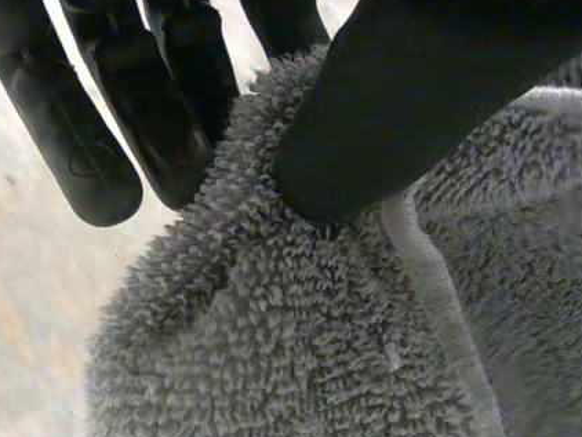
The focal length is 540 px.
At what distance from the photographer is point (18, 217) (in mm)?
584

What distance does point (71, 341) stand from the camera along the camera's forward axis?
544mm

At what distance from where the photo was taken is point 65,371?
53.4cm

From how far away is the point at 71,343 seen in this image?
543 millimetres

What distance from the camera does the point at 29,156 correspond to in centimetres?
60.8

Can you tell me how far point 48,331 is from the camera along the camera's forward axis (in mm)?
546

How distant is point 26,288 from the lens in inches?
22.00

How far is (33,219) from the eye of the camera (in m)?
0.584

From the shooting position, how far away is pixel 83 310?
556 millimetres
